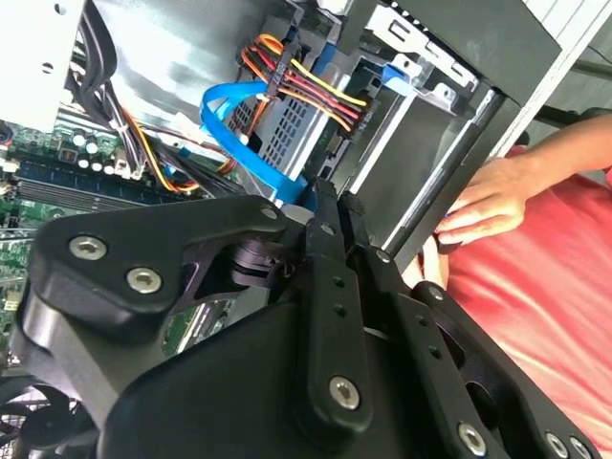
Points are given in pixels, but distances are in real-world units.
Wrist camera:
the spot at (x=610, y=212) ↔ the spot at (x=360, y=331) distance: 0.682 m
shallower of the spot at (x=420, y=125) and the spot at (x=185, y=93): the spot at (x=420, y=125)
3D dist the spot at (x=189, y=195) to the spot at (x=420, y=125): 0.200 m
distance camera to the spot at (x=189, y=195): 0.336 m
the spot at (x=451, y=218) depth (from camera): 0.474 m
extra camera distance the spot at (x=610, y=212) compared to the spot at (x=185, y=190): 0.274 m
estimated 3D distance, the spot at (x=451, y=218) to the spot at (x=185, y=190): 0.328 m
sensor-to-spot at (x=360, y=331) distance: 0.078 m
